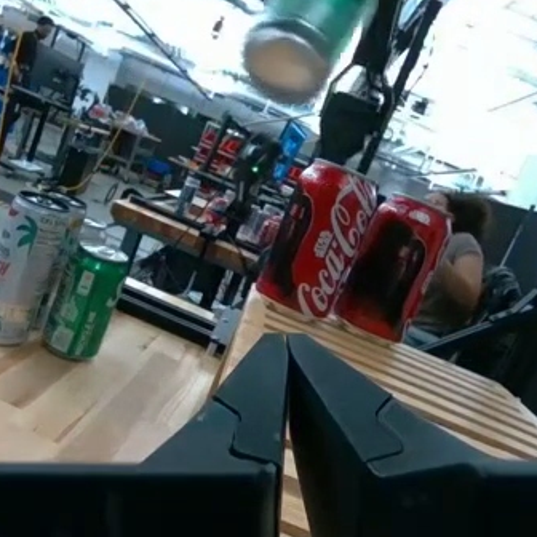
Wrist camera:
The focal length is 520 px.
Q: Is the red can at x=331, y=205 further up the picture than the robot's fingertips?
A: yes
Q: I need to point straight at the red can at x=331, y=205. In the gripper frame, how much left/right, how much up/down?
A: right 63 mm; down 41 mm
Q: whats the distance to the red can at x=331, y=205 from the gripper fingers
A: approximately 330 mm
